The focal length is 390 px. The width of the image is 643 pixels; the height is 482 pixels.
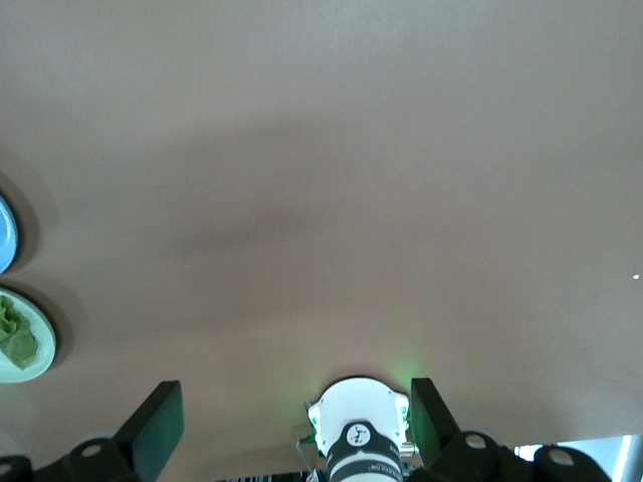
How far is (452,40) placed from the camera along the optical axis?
0.470 m

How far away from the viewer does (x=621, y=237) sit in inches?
23.09

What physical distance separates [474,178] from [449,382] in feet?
1.269

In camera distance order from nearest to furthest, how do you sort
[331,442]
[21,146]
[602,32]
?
[602,32]
[21,146]
[331,442]

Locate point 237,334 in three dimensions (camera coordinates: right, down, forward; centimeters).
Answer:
(-14.7, 15.7, 66.2)

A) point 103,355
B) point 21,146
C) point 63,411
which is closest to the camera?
point 21,146

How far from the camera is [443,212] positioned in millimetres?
567

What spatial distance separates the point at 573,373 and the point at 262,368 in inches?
22.29

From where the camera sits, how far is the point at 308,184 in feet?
1.794

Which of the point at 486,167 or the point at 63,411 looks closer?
the point at 486,167

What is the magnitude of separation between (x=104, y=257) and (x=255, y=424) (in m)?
0.423

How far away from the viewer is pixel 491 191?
0.554m

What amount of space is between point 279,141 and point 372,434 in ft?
1.543

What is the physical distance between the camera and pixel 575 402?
73.8 cm

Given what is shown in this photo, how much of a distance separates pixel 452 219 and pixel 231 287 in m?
0.356

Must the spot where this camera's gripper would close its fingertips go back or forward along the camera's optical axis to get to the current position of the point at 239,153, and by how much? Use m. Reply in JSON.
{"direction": "forward", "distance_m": 0.364}

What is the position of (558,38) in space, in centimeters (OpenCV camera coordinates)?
(28.6, -24.9, 46.9)

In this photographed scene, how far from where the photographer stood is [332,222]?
22.55 inches

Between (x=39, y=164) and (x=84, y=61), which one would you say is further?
(x=39, y=164)

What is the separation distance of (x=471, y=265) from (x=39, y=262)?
67.3 cm

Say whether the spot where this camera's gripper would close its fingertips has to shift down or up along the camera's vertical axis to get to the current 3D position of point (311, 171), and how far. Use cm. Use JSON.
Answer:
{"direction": "up", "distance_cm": 15.9}

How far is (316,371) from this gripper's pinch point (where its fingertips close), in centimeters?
56.2

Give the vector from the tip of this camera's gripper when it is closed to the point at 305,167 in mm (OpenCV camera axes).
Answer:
(-14, -164, 373)

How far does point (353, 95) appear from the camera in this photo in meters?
0.497

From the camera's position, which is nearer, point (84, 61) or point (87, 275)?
point (84, 61)

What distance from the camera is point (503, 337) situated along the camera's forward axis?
0.669 meters

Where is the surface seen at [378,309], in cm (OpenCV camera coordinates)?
(9.0, 11.1, 64.1)
